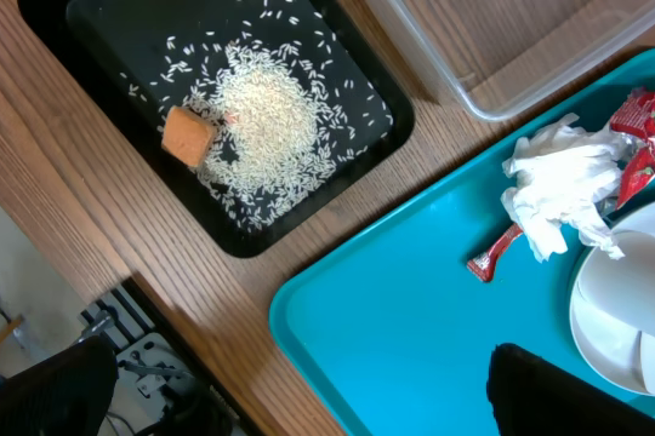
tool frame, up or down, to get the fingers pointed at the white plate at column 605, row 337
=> down
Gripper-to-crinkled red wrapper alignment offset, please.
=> right by 23.5 cm, up by 1.8 cm
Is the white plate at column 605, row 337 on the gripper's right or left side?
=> right
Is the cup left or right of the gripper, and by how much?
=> right by 24.7 cm
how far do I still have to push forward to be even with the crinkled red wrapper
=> 19.7 cm
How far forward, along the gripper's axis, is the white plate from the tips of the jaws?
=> 20.1 cm
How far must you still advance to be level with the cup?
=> 16.8 cm
